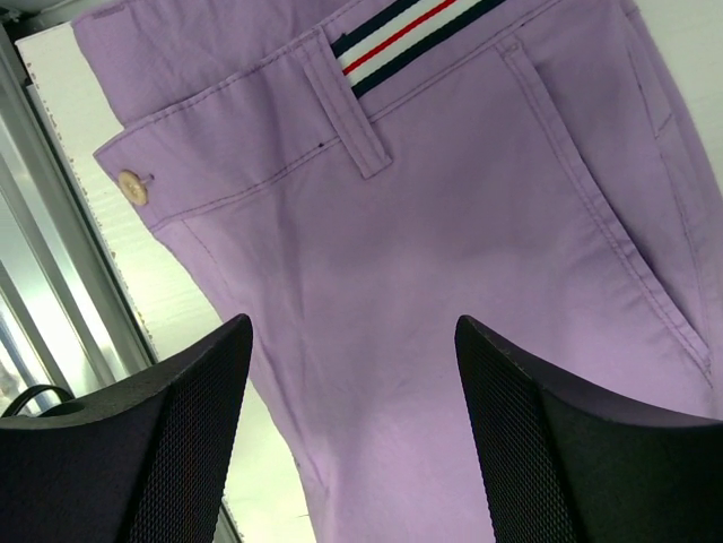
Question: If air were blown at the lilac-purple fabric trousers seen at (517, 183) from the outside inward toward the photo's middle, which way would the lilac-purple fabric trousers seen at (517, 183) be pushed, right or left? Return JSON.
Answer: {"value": "left"}

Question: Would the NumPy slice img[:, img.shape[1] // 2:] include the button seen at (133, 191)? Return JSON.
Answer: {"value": "no"}

